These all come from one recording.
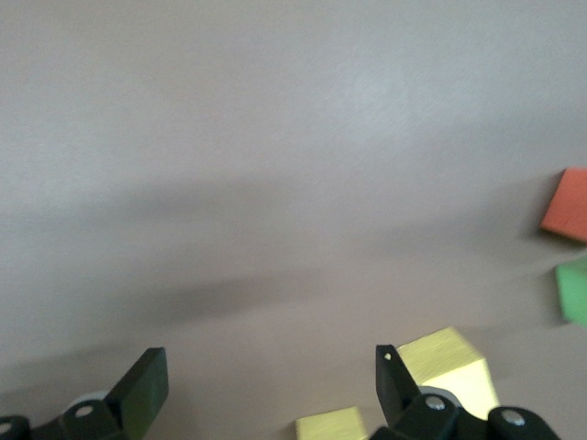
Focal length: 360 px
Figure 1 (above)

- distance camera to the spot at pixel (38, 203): 31.1 centimetres
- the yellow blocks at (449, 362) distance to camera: 31.9 centimetres
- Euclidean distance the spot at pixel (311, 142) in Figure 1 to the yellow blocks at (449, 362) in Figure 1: 23.4 centimetres
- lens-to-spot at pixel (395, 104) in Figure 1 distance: 31.1 centimetres
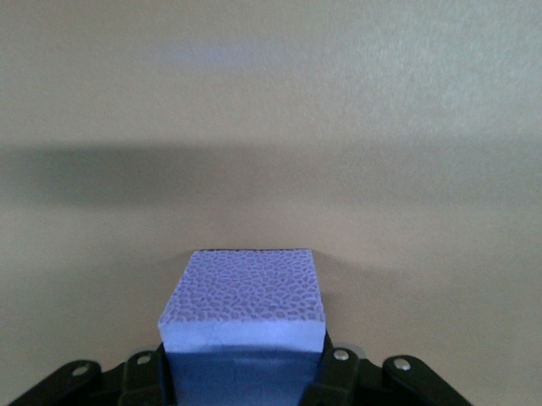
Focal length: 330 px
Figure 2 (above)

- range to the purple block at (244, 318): 11.1 centimetres
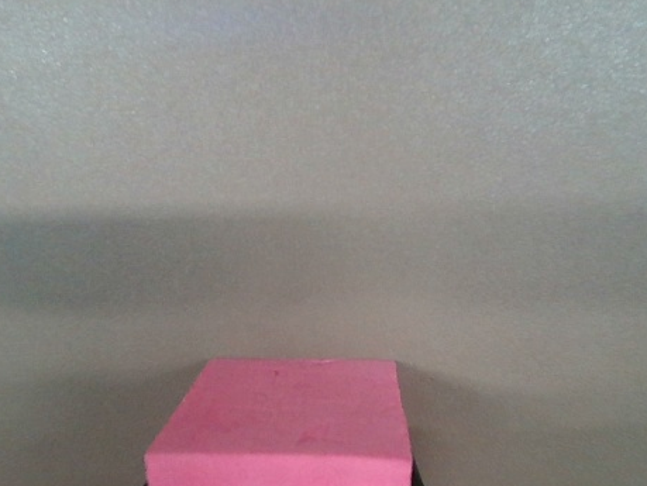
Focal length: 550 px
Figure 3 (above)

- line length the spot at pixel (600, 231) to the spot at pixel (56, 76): 16.4 centimetres
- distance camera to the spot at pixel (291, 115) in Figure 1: 30.8 centimetres
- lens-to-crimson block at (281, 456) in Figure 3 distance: 11.5 centimetres
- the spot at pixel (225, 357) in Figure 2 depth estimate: 11.4 centimetres
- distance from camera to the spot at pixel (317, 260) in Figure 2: 16.6 centimetres
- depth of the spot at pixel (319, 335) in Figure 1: 35.1 centimetres
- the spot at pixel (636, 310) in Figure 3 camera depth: 16.0 centimetres
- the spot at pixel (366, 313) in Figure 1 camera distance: 35.0 centimetres
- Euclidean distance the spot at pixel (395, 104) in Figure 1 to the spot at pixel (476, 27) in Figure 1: 9.3 centimetres
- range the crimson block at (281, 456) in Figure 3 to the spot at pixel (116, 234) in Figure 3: 9.1 centimetres
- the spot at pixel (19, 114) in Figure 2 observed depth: 15.5 centimetres
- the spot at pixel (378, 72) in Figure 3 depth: 15.4 centimetres
